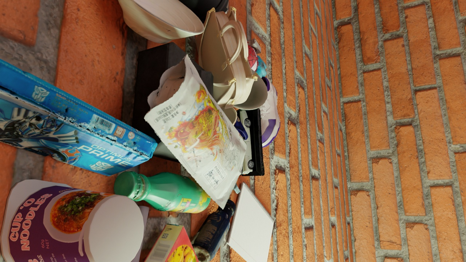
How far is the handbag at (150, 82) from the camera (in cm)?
64.8
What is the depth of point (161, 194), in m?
0.551
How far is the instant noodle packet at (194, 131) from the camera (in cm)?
57.8
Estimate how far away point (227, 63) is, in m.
0.651
